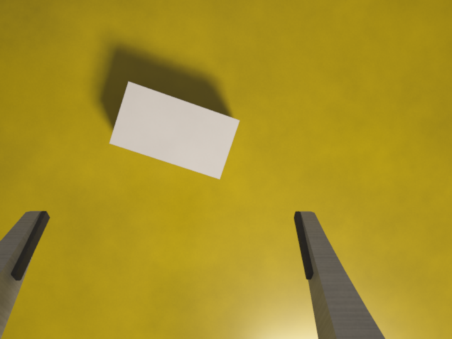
**gripper pushed 7.1 cm where it points... still short of the spot at (303, 173)? Reply YES or NO.**
YES

**Could you estimate how far the block at (174, 130) is from the fingertips of the gripper?**
10.1 cm

**How far left or right of the fingertips is the spot at (303, 173)?**
Right: 8.7 cm

**With a tolerance of 4 cm, is the gripper pointed at the spot at (133, 169)? Reply YES or NO.**
NO

**In 3D, how far are the fingertips from the spot at (242, 115)?**
14.0 cm

